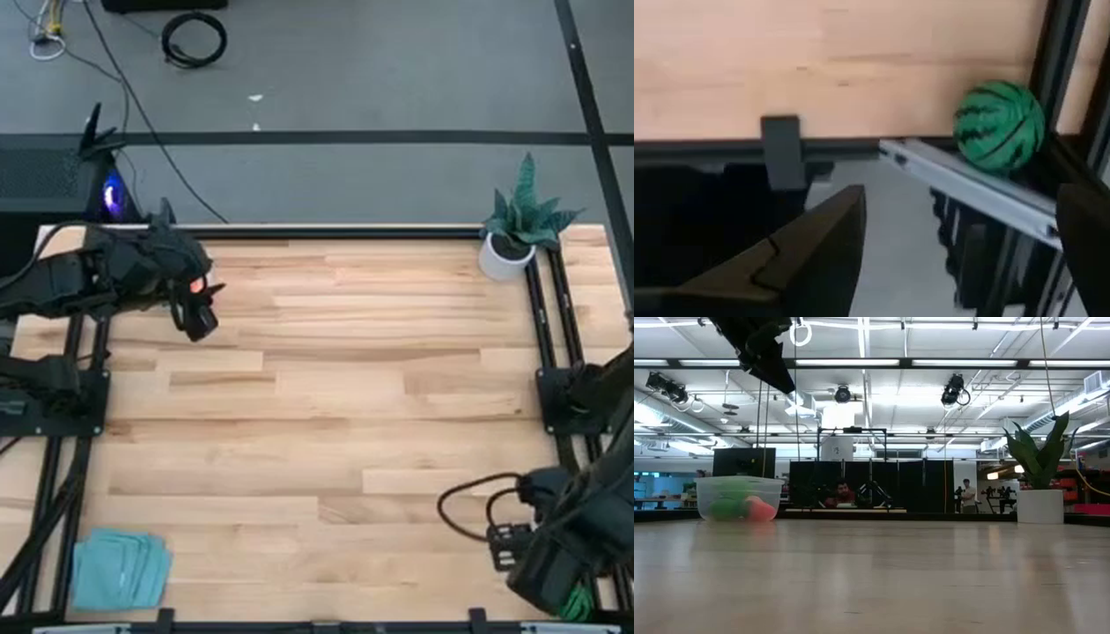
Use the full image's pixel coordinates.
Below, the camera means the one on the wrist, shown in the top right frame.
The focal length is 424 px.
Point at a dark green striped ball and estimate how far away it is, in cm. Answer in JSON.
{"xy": [997, 126], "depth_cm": 26.3}
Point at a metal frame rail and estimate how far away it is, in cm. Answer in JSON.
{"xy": [971, 190], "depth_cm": 28.1}
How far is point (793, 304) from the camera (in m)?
0.061
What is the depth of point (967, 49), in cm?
28.7
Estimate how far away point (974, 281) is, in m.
0.396
